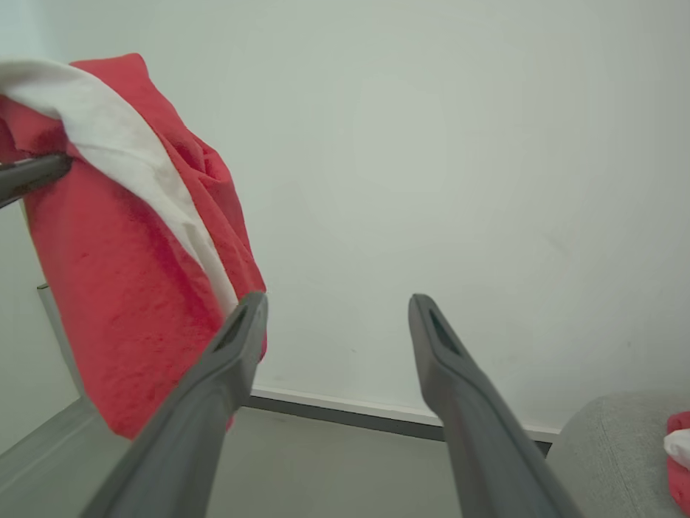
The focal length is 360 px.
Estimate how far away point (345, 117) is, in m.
0.59
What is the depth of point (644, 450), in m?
0.30
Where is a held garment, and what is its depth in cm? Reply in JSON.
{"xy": [122, 281], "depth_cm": 16.9}
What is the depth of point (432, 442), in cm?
75.7
